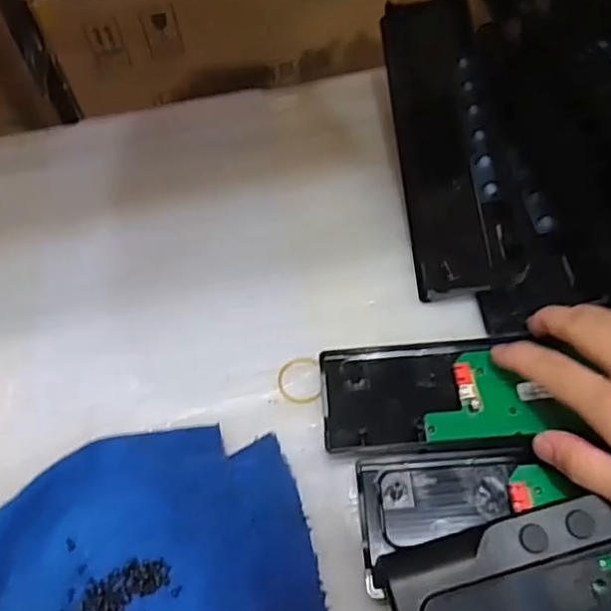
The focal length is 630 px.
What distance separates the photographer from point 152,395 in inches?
14.93

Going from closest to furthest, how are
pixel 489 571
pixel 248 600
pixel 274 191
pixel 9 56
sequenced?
pixel 489 571 < pixel 248 600 < pixel 274 191 < pixel 9 56

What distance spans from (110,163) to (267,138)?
0.128m

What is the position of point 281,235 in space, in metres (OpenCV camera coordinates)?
(-0.017, -0.049, 0.438)

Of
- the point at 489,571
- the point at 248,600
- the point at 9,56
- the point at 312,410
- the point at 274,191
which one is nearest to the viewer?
the point at 489,571

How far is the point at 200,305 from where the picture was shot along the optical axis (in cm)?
41.3

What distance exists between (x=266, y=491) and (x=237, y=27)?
2.783ft

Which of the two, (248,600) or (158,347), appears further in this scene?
(158,347)

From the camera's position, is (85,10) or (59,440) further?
(85,10)

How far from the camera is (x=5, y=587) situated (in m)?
0.314

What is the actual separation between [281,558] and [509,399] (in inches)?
5.84

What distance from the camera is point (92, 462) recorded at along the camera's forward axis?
1.118ft

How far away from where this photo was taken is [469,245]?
404 mm

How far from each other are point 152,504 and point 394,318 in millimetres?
179

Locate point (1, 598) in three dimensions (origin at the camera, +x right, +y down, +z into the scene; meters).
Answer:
(-0.150, 0.145, 0.312)

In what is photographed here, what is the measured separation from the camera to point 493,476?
33.2cm

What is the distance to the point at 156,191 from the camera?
0.480 m

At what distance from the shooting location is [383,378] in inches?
14.58

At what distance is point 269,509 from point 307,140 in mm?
295

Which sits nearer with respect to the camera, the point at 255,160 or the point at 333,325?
the point at 333,325

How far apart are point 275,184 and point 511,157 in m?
0.170

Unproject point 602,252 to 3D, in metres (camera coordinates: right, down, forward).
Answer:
(0.176, -0.032, 0.377)

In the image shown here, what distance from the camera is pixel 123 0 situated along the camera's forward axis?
90.3 cm
